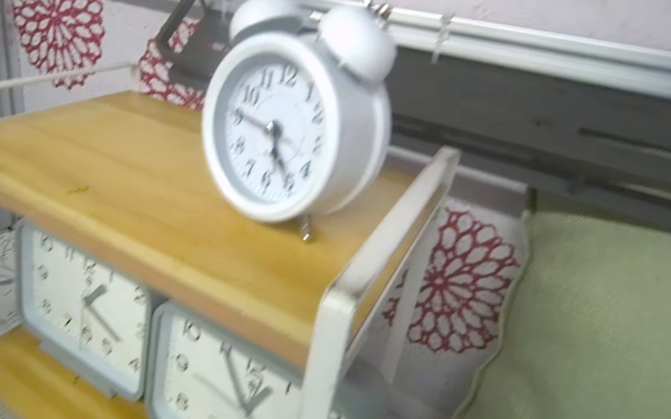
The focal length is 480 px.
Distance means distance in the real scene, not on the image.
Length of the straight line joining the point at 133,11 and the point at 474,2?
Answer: About 43.2 cm.
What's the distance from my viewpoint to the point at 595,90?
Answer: About 44.3 cm.
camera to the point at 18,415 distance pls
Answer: About 30.3 cm.
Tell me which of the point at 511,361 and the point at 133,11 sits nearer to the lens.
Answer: The point at 511,361.
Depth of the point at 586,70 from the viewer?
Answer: About 44.3 cm.
